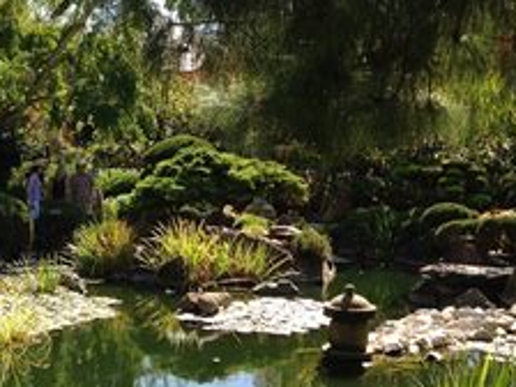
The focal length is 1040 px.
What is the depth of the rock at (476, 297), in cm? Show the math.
Edges: (454, 301), (493, 303)
Physical span ≈ 39.5 cm
Apparent span = √((493 − 454)² + (303 − 301)²) = 39 px
Depth = focal length × physical span / apparent span = 1040 × 39.5 / 39 = 1053.3 cm
